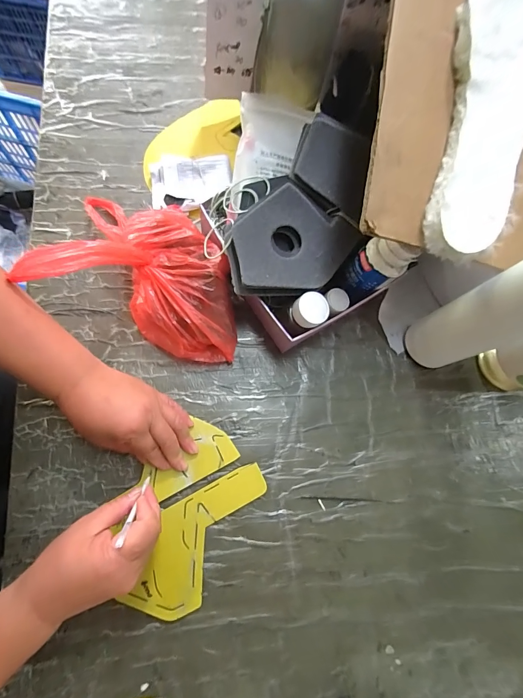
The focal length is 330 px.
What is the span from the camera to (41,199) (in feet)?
1.399

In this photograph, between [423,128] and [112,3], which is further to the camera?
[112,3]

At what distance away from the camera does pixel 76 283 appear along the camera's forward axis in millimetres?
408

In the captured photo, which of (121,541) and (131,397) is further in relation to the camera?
(131,397)

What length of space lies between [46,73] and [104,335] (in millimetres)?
418

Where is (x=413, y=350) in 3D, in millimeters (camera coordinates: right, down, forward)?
(182, 5, 429)

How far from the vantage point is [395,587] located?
1.204 feet

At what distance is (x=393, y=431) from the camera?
0.417 metres

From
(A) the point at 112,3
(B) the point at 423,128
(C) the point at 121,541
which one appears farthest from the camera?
(A) the point at 112,3

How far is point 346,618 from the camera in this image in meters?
0.354

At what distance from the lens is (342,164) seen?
0.378 m

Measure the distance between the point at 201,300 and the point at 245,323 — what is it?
0.255 ft

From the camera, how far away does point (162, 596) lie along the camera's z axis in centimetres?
32.7

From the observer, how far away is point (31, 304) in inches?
11.81

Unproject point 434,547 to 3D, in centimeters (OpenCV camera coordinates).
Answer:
(18.9, 22.4, 38.4)

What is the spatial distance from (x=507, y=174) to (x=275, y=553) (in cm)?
42.1

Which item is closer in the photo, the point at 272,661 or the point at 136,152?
the point at 272,661

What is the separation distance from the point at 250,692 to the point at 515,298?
1.452 ft

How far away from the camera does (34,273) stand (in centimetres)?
29.0

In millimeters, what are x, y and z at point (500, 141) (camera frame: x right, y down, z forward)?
(197, -172, 308)

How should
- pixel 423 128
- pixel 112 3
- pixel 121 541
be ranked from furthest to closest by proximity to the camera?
pixel 112 3
pixel 423 128
pixel 121 541

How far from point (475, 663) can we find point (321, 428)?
28.0 centimetres

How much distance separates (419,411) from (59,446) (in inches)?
16.96
